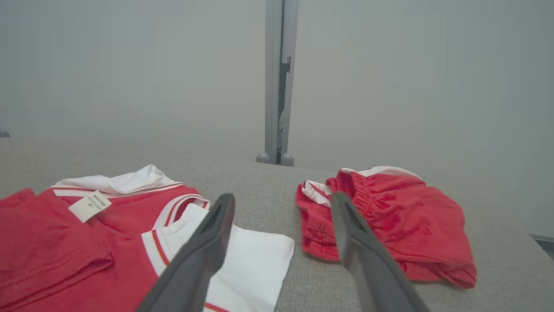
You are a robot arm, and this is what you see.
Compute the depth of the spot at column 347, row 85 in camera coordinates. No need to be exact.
approximately 60 cm

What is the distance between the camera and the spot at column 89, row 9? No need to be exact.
approximately 59 cm

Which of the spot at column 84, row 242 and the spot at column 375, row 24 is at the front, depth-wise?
the spot at column 84, row 242

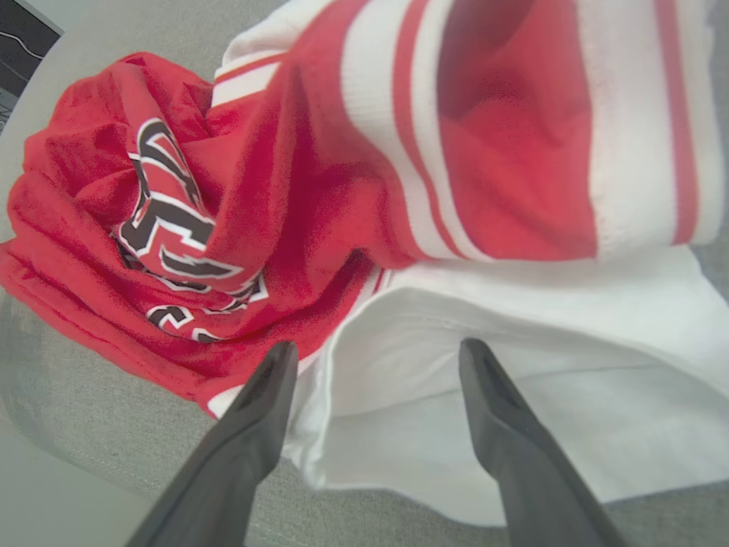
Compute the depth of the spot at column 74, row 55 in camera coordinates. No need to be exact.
approximately 42 cm

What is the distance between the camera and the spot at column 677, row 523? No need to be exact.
approximately 8 cm

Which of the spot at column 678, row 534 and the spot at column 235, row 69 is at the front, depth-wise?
the spot at column 678, row 534

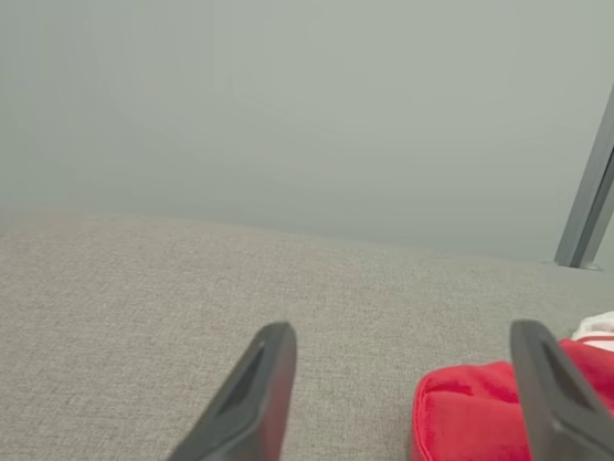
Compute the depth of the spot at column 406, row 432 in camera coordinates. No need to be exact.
approximately 24 cm

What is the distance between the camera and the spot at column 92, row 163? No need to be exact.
approximately 74 cm

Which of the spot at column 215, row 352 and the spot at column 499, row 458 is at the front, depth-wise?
the spot at column 499, row 458

